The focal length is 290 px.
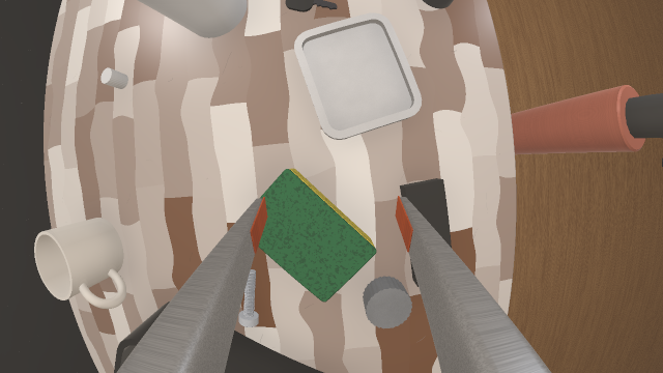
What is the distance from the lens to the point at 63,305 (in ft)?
1.12

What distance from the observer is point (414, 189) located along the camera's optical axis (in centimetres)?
22.7

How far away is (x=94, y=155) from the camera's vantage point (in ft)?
0.80

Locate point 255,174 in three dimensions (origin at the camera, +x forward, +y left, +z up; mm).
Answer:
(245, 67, 10)

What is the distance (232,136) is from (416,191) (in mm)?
166

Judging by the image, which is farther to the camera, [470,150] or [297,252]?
[470,150]

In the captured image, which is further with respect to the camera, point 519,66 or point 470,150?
point 519,66

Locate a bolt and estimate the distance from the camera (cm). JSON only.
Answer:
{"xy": [249, 313], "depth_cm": 24.1}

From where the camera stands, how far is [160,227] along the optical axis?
25.0 centimetres

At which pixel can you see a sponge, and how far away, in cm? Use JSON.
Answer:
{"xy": [312, 236], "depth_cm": 21.1}

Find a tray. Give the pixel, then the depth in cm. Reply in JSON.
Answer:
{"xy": [357, 76], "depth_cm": 23.5}

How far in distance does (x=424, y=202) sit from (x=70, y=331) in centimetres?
65.4

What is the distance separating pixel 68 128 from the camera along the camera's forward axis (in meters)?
0.24

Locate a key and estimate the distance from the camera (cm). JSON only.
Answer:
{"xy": [309, 4], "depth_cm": 22.9}

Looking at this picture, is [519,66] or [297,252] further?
[519,66]

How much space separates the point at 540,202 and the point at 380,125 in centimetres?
98.6

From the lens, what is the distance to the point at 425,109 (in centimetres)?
24.0

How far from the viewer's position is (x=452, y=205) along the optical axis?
246 mm

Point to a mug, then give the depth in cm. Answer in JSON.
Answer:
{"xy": [84, 259], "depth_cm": 19.1}

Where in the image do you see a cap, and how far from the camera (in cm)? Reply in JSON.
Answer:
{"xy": [386, 303], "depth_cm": 22.5}

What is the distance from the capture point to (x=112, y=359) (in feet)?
0.87

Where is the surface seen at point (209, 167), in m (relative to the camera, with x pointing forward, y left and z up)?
(0.245, 0.111, 0.017)

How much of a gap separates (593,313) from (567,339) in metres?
0.20
